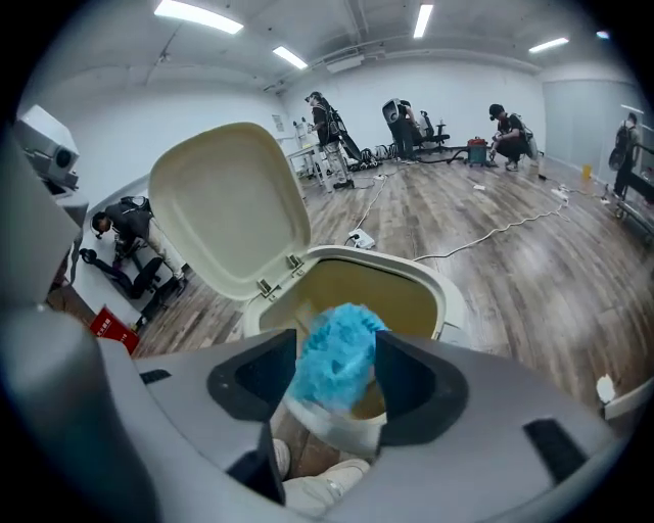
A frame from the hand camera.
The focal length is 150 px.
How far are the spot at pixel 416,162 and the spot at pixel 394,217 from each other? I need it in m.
2.40 meters
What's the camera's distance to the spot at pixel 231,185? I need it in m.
0.18 meters
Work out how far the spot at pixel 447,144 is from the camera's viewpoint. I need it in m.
3.13 meters
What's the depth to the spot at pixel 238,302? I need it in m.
0.90 meters
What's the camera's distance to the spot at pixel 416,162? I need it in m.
2.53 meters
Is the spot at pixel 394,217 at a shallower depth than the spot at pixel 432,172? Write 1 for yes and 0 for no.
1
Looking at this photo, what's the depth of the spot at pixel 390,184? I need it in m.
1.81 meters
